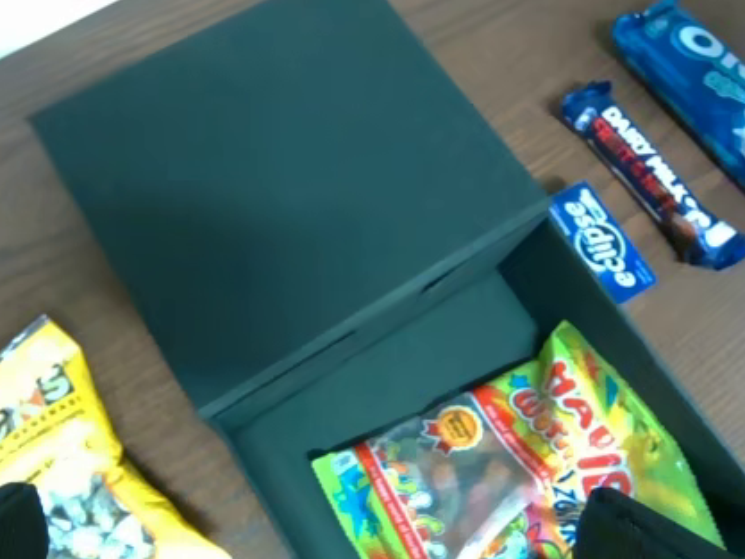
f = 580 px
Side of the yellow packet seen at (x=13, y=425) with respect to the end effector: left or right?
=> Left, no doubt.
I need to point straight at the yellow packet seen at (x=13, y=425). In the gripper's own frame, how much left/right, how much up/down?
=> Go 14.3 centimetres to the left and 10.3 centimetres down.
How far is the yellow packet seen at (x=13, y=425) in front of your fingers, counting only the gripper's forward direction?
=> The yellow packet seen at (x=13, y=425): 15.9 centimetres.
